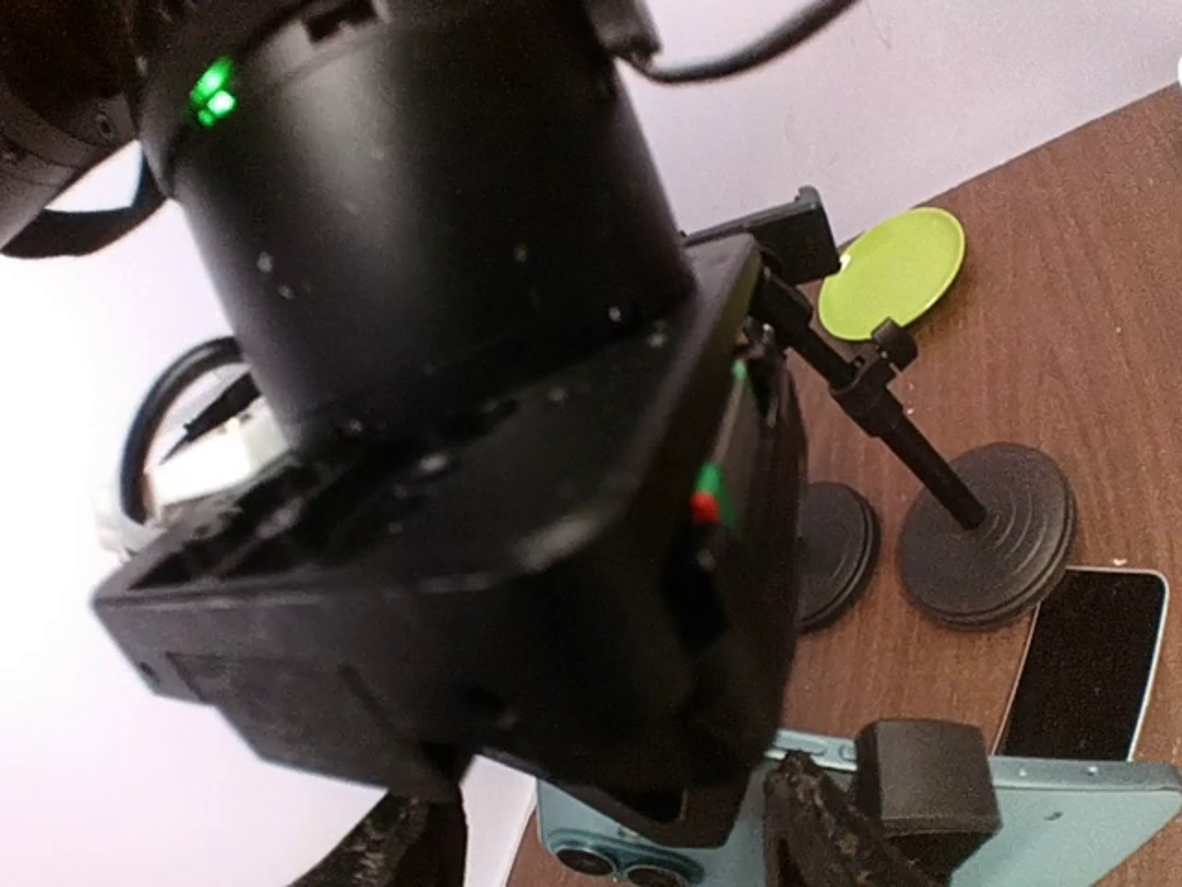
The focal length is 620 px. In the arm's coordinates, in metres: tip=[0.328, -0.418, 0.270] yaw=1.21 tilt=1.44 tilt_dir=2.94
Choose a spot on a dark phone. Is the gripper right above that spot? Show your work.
Dark phone: pixel (1081, 693)
Going straight down, the gripper lands at: (686, 808)
Offset right in the picture: about 0.055 m
Offset up in the picture: about 0.071 m
Picture right, in the arm's axes = (cos(yaw), sin(yaw)) = (cos(1.21), sin(1.21)) = (0.353, 0.936)
Picture up, in the arm's axes = (-sin(yaw), cos(yaw)) = (-0.936, 0.353)
Move = offset right * picture right + offset up * picture up = 0.055 * (0.353, 0.936) + 0.071 * (-0.936, 0.353) = (-0.047, 0.077) m
Target = tip + move = (0.328, -0.418) + (-0.047, 0.077) = (0.281, -0.341) m
Length of the move = sqrt((-0.047)^2 + 0.077^2) = 0.090 m
Lined up (within 0.02 m)? 0.090 >= 0.02, so no
